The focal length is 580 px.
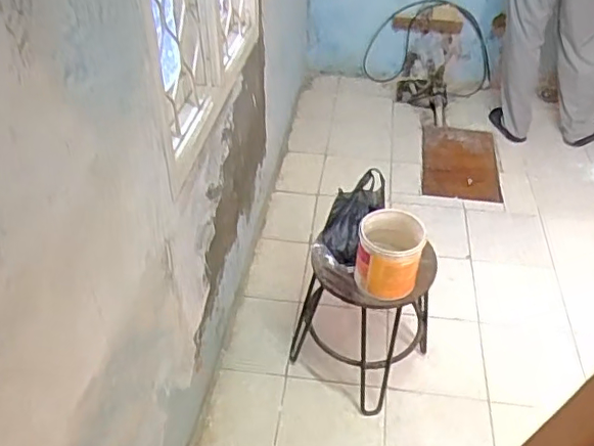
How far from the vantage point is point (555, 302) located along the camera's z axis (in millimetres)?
2148

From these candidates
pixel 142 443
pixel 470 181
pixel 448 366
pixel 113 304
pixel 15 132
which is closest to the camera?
pixel 15 132

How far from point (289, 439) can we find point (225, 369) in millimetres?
312

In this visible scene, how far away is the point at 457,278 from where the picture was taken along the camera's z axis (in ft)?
6.86

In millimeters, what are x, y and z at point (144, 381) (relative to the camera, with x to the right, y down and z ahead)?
(-321, 333, 1235)

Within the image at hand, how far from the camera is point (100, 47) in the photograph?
2.897 feet

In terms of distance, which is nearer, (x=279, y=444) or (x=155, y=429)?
(x=155, y=429)

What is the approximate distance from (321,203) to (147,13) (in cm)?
156.6

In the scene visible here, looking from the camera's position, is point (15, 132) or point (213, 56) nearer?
point (15, 132)

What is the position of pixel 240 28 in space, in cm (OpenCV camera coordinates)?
(-18.7, -64.9, 194.9)

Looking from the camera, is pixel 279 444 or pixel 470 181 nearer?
pixel 279 444

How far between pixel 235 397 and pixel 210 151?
0.74m

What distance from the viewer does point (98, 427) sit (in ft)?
3.42

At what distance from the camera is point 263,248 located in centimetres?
226.2

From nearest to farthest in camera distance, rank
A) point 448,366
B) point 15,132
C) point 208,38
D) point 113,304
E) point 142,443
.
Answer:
point 15,132
point 113,304
point 142,443
point 208,38
point 448,366

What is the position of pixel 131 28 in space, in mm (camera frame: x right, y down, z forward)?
(-278, -327, 982)

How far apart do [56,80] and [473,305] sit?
64.33 inches

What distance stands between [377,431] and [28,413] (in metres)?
1.09

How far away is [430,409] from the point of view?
170.9cm

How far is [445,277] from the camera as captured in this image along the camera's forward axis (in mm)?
2083

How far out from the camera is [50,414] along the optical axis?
82.7 cm

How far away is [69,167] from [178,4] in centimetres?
70.8

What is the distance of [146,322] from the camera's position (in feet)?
3.98
